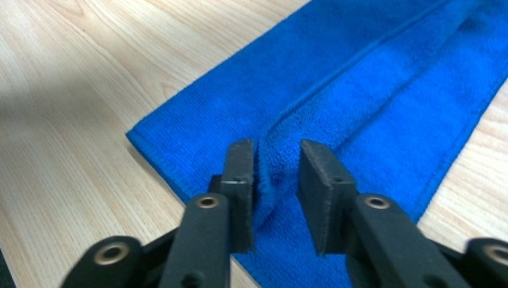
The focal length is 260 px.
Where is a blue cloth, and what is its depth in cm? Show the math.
Position in the image: (373, 76)
Endpoints: (275, 26), (432, 195)
Size in pixels = √((432 - 275)² + (195 - 26)²) = 231 px
Real size ≈ 16.0 cm
Depth = focal length × real size / size in pixels = 260 × 16.0 / 231 = 18.0 cm
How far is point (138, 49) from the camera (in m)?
0.219
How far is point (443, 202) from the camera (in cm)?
13.7
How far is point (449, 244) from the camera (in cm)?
12.6
